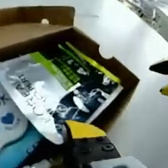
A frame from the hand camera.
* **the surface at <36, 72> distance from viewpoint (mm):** 191
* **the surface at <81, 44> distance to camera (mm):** 280
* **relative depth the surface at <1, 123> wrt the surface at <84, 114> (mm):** -36
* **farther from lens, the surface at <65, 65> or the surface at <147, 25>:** surface at <147, 25>
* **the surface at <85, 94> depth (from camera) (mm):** 214
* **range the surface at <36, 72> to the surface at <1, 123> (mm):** 74
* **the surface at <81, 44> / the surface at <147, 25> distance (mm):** 754
